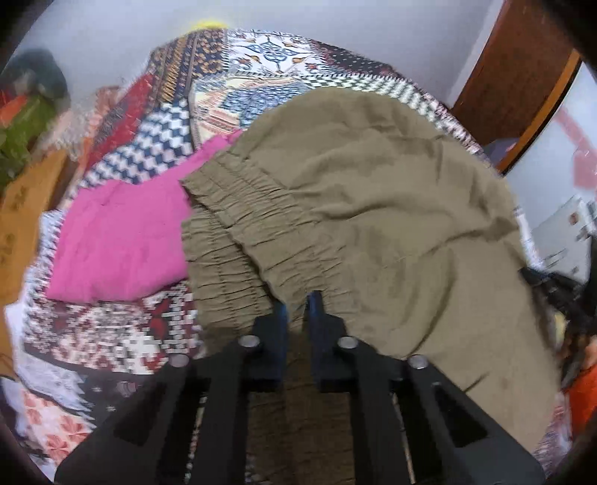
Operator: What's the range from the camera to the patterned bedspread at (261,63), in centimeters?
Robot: Roughly 33 centimeters from the viewpoint.
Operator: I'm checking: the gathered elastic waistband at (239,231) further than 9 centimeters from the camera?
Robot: yes
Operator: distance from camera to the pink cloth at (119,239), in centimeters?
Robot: Its depth is about 17 centimeters.
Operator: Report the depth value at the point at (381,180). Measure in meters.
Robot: That's 0.17 meters.
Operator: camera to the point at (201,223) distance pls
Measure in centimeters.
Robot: 14 centimeters from the camera.
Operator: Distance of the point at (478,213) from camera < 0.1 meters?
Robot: no
